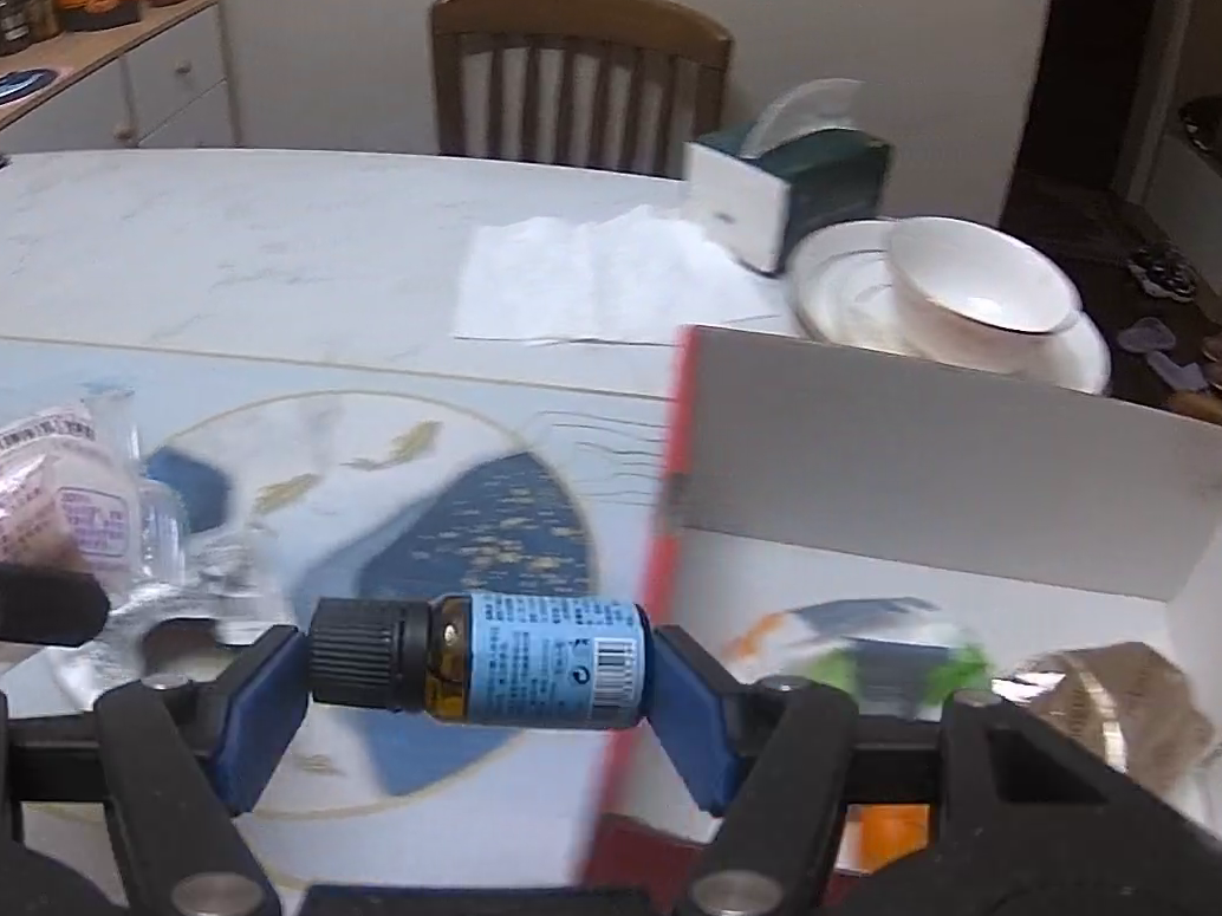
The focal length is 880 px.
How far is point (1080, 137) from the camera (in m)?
2.400
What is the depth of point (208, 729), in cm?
9.5
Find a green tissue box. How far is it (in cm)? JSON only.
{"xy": [795, 186], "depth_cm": 52.6}
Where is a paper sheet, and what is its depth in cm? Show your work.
Pixel: (593, 279)
Edge pixels: (459, 271), (767, 279)
Apparent span = √((767 − 459)² + (279 − 271)²) = 308 px
Real span ≈ 20.6 cm
Depth = focal length × real span / apparent span = 880 × 20.6 / 308 = 58.9 cm
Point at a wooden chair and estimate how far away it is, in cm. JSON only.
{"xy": [578, 66], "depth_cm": 123.2}
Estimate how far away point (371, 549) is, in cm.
39.0
